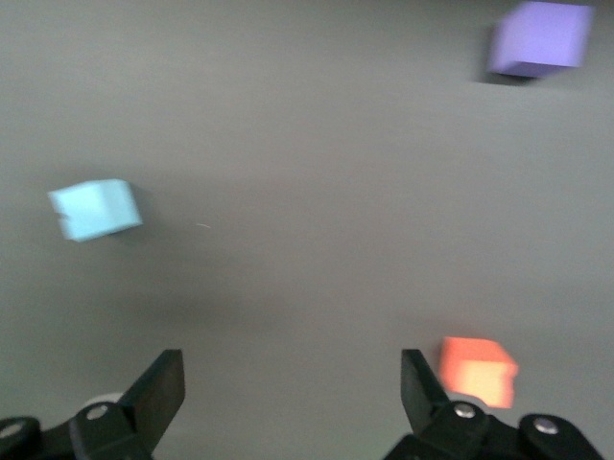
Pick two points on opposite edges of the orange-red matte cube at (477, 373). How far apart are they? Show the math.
Actual span: about 8.0 cm
Edge pixels: (473, 397), (483, 340)
Span in pixels = sqrt((483 - 473)^2 + (397 - 340)^2) = 58 px
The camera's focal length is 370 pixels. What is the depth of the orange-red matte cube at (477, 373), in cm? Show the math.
Depth = focal length * actual span / span in pixels = 370 * 8.0 / 58 = 51.0 cm
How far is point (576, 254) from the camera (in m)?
0.494
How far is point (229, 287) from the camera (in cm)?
52.9
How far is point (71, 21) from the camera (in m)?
0.468
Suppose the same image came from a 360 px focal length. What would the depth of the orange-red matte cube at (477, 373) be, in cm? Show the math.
Depth = focal length * actual span / span in pixels = 360 * 8.0 / 58 = 49.7 cm
